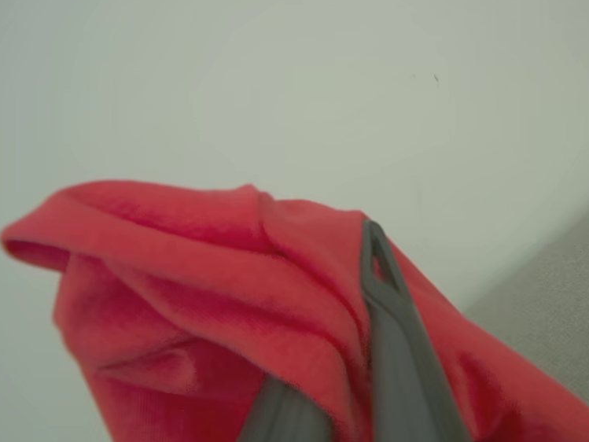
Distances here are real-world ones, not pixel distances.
- Judging from the image, how far is the spot at pixel (419, 47) from the spot at pixel (157, 103)? No need to be exact.
- Approximately 10 in.
- what depth is the spot at pixel (419, 47) at
No need to be exact.
- Approximately 16 in.
- Which one's further back, the spot at pixel (503, 111) or the spot at pixel (275, 37)?
- The spot at pixel (503, 111).
- Find out if the spot at pixel (157, 103) is farther than 7 in from the camera
Answer yes or no.
- Yes.
- Depth of the spot at pixel (217, 145) from the viewer? No need to be exact.
- Approximately 15 in.
- The spot at pixel (342, 7) — depth? No need to be exact.
- Approximately 15 in.
- So how far away from us is the spot at pixel (300, 149) in this picture? No need to be exact.
- Approximately 16 in.
